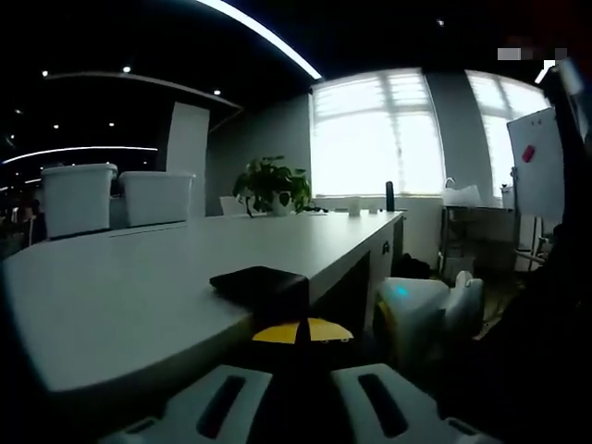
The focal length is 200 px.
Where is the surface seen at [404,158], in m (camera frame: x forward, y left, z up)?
(1.987, -1.209, 0.783)

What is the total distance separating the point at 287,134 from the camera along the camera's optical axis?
2.77 m

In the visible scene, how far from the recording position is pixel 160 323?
0.07 m

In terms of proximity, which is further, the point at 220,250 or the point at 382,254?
the point at 382,254

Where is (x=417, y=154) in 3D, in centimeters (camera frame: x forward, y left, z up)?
(189.5, -135.1, 82.0)

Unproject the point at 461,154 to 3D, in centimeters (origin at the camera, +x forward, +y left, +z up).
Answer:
(159.3, -184.3, 81.2)

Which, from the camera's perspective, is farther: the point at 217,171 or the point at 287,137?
the point at 217,171

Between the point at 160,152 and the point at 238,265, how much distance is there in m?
3.43

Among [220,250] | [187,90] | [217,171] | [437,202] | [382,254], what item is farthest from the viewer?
[217,171]

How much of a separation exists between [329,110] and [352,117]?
38.0cm

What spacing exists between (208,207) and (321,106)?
3.07m

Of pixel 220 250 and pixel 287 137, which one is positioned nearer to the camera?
pixel 220 250

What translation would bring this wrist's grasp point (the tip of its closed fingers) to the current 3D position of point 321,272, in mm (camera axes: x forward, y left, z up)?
(41, -19, 9)

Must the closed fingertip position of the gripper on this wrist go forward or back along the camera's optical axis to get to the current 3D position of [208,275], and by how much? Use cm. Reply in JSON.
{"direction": "forward", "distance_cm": 3.0}

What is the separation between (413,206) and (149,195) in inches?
91.08

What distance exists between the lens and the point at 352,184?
2357 millimetres

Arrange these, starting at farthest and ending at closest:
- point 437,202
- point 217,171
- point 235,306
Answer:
1. point 217,171
2. point 437,202
3. point 235,306

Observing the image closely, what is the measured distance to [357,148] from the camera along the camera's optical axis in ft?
7.48

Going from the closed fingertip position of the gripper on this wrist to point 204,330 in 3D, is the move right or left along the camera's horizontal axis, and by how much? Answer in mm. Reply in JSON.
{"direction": "left", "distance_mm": 45}

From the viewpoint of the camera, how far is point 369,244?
0.32 meters

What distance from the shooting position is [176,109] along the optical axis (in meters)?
2.22

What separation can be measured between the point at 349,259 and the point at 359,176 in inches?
89.27

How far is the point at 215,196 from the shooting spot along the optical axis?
12.440 ft

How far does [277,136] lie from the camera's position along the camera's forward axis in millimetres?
2865

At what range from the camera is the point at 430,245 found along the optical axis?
186.0 cm

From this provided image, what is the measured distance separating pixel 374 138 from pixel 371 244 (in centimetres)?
226.9

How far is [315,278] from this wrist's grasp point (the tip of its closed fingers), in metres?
0.03
